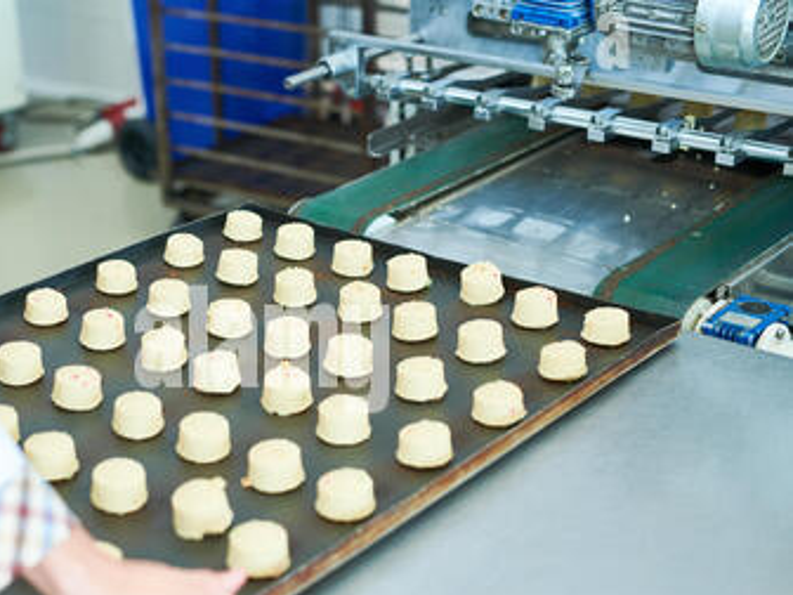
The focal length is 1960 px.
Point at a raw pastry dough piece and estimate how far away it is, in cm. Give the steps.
Location: (258, 548)
Opposite edges: (230, 539), (289, 558)
Apparent size = sqrt((289 - 230)^2 + (558 - 539)^2) = 62 px
Actual size: about 4.8 cm
Depth = focal length * actual size / apparent size = 1960 * 4.8 / 62 = 151.7 cm
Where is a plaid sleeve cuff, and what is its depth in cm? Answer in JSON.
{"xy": [5, 534], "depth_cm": 138.2}
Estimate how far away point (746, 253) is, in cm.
204.8
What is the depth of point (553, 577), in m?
1.55
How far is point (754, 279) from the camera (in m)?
2.03
